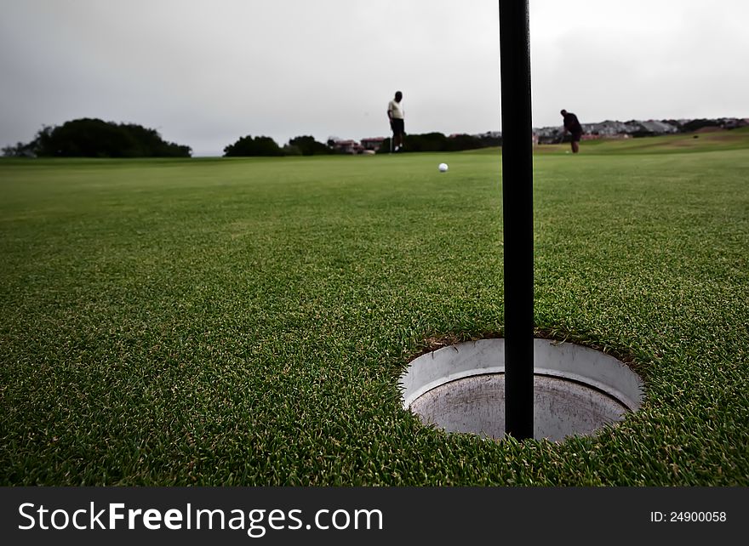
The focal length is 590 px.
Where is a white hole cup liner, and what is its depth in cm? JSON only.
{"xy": [556, 389], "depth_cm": 26.7}
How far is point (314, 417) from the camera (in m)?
0.20
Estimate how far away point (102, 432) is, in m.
0.20
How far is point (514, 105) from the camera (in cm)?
16.7
